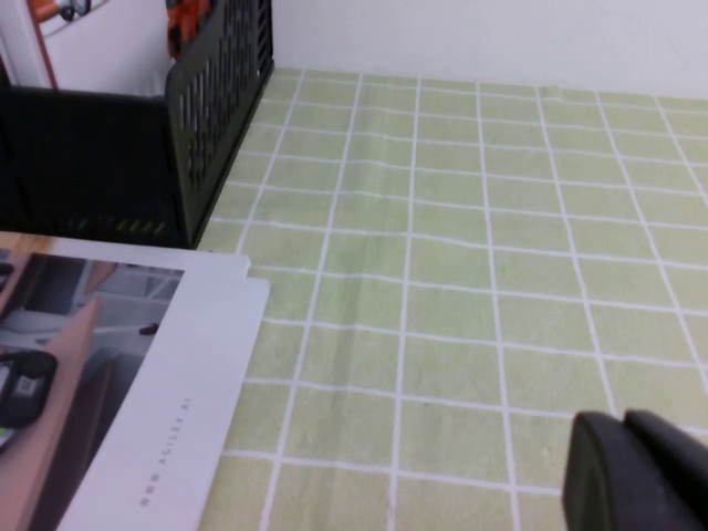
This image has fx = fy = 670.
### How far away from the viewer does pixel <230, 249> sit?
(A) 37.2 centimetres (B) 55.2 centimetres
A

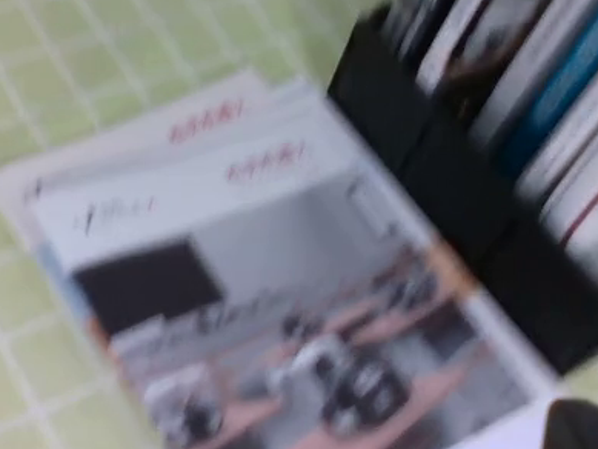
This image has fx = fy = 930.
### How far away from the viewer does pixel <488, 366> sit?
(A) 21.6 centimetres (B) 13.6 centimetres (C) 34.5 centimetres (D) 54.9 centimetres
D

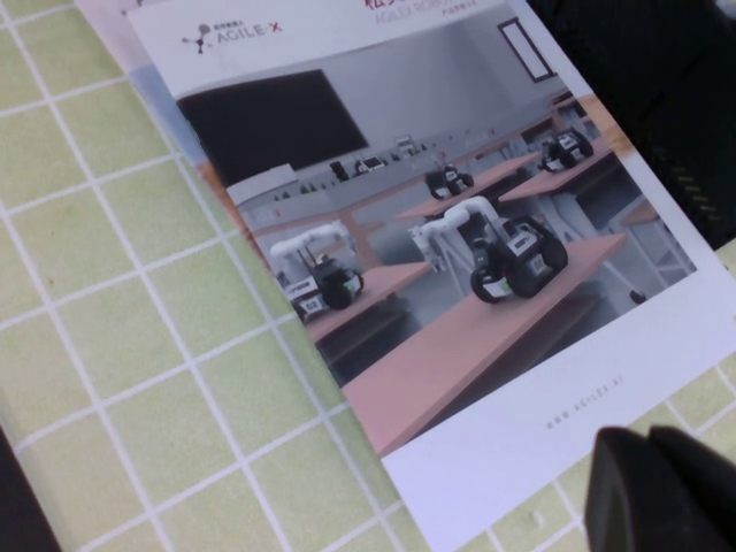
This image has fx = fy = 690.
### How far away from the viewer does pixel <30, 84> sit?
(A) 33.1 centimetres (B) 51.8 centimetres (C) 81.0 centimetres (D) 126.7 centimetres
A

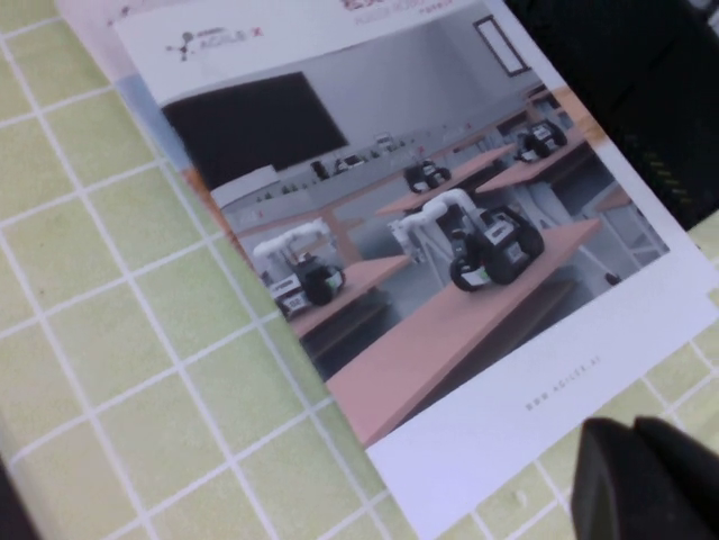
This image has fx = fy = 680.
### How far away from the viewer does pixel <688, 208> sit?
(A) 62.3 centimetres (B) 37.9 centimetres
B

